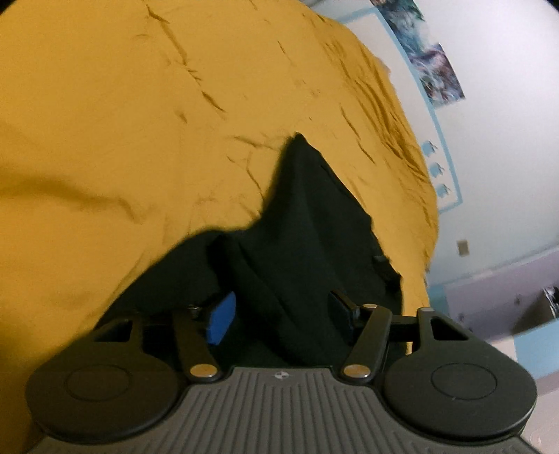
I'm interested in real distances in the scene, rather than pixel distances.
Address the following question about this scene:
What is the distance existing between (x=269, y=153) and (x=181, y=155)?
0.115m

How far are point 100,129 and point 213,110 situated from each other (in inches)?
4.24

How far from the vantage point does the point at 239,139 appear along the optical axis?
212 millimetres

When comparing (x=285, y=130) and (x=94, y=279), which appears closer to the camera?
(x=94, y=279)

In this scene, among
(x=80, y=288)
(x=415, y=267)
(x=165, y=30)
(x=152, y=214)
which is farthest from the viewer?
(x=415, y=267)

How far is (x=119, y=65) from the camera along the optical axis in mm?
111

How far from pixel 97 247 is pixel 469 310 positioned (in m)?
2.396

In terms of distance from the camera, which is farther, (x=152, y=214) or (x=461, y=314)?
(x=461, y=314)

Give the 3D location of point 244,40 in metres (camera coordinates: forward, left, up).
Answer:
(0.276, 0.053, 0.262)

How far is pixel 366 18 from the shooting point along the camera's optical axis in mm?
1282

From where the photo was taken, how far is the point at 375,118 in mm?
1230

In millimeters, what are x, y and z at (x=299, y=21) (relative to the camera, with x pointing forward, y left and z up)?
(656, -52, 718)

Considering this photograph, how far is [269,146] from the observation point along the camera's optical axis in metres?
0.254

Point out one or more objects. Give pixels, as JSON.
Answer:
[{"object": "black garment", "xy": [307, 216]}]

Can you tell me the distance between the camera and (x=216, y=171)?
175mm

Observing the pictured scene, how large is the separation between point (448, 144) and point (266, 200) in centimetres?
194.7

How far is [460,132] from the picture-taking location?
4.903 ft

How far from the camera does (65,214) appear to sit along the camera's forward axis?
0.258 ft
